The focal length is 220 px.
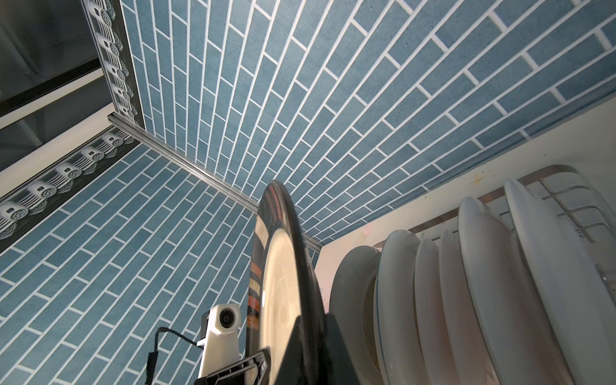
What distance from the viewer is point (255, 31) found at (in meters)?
0.443

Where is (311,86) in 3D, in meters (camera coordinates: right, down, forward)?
(-0.005, -0.244, 0.488)

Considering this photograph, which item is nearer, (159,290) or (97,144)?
(159,290)

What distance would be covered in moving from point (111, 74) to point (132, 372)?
0.820 m

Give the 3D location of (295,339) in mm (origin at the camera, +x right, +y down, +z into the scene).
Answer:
(-6, 46, 77)

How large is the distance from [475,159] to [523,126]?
9.5cm

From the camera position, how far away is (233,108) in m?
0.611

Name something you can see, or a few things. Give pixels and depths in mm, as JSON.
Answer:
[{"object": "plate", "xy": [280, 300], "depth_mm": 180}]

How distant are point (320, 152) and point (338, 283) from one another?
40.7cm

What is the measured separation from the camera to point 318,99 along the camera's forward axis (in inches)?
19.94

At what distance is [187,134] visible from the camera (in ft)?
2.518

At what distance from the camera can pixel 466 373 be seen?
16.8 cm

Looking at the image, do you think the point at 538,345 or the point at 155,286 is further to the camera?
the point at 155,286

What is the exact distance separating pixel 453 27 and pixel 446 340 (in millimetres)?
418

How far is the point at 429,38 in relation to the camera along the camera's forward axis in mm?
362

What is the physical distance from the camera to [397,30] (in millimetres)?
369

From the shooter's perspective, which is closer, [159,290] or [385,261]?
[385,261]

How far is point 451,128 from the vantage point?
1.496 ft
